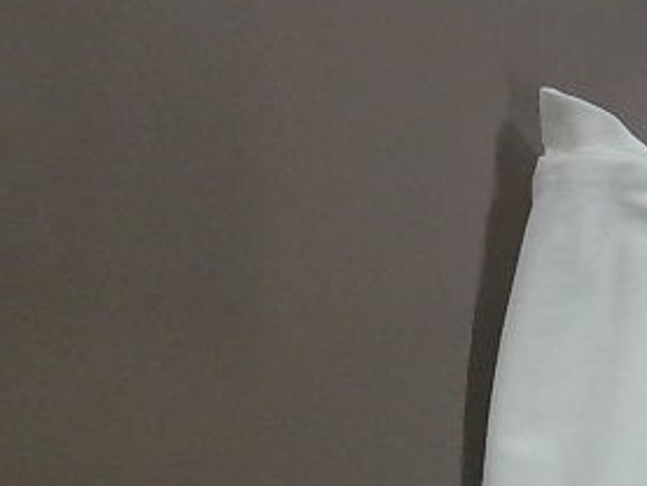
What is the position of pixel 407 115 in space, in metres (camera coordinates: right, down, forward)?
(0.029, -0.043, 0.370)

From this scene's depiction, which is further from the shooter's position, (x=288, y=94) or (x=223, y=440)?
(x=288, y=94)

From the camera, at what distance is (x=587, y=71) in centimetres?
37.8

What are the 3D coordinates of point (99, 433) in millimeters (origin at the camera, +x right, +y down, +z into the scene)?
(-66, 57, 337)

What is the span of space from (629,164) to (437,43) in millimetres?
79

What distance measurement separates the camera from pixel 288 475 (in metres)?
0.336

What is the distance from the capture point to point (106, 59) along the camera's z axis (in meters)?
0.370

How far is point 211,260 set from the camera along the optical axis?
13.90 inches

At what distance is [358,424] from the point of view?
341 mm

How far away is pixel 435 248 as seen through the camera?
1.174 ft

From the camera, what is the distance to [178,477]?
33.5 centimetres

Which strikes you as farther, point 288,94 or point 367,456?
point 288,94

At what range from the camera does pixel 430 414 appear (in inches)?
13.51

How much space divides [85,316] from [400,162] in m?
0.111

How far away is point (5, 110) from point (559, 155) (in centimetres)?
18.1

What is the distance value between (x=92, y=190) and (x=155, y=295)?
40 mm

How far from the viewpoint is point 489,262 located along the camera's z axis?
0.358 meters

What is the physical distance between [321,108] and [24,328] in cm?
11.6

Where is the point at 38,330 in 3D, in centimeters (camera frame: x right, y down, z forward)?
(-8.5, 2.7, 34.5)

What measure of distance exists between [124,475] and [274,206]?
0.095m
